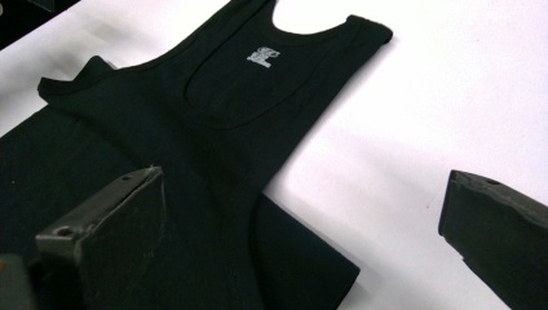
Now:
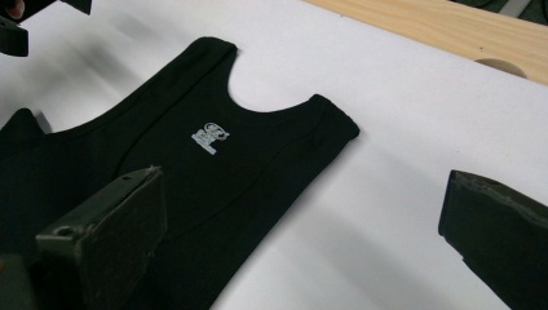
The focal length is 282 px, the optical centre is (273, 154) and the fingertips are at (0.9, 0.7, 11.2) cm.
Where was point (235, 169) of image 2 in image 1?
[289, 74]
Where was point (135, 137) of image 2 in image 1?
[197, 64]
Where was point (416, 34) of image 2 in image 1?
out of view
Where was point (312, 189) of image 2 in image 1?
[351, 83]
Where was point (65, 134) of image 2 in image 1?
[136, 69]
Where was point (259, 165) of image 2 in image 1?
[309, 69]
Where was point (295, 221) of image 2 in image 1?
[340, 108]
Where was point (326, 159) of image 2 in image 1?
[361, 61]
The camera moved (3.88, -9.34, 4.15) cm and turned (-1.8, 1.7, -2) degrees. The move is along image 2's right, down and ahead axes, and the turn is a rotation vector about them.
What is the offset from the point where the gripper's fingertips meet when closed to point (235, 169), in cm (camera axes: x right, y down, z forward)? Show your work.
In image 1: (289, 74)
Lens distortion: small
Corrected for the turn = (289, 74) rotated by (1.8, -1.7, 2) degrees = (284, 65)
Shift in y = 65 - 169 = -104 px
Pixels from centre = 65 - 154 = -89 px
Depth = (focal length * move down - pixels from centre * move ahead) / shift = (282 * (-9.34) - (-89) * 4.15) / (-104) = (-2633.88 - (-369.35)) / (-104) = -2264.53 / (-104) = 21.8 cm
Right of the camera = (x - centre x) * depth / focal length = (235 - 273) * 21.8 / 282 = -2.9 cm
Down from the camera = (y - centre y) * depth / focal length = (169 - 154) * 21.8 / 282 = 1.2 cm
Offset = (right, down, depth) - fingertips = (-2.9, 1.2, 21.8) - (0.9, 0.7, 11.2) = (-3.8, 0.5, 10.6) cm
If I closed now, would that point be between the fingertips? no
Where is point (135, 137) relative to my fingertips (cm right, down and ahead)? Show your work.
In image 1: (197, 64)
Lens distortion: small
Corrected for the turn = (197, 64) rotated by (1.8, -1.7, 2) degrees = (190, 51)
Shift in y = 51 - 137 = -86 px
Pixels from centre = 51 - 154 = -103 px
Depth = (focal length * move down - pixels from centre * move ahead) / shift = (282 * (-9.34) - (-103) * 4.15) / (-86) = (-2633.88 - (-427.45)) / (-86) = -2206.43 / (-86) = 25.7 cm
Right of the camera ~ -12.7 cm
Down from the camera ~ -1.6 cm
Offset = (right, down, depth) - fingertips = (-12.7, -1.6, 25.7) - (0.9, 0.7, 11.2) = (-13.6, -2.3, 14.5) cm
If I closed now, would that point be between the fingertips? no
